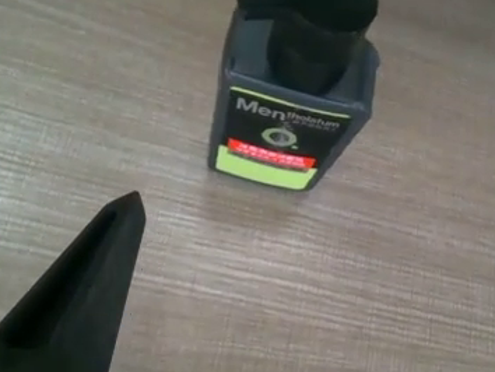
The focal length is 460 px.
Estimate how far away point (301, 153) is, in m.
0.215
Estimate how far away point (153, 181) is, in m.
0.252
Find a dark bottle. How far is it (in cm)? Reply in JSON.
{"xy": [301, 60], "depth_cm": 15.7}
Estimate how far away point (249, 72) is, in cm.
16.7
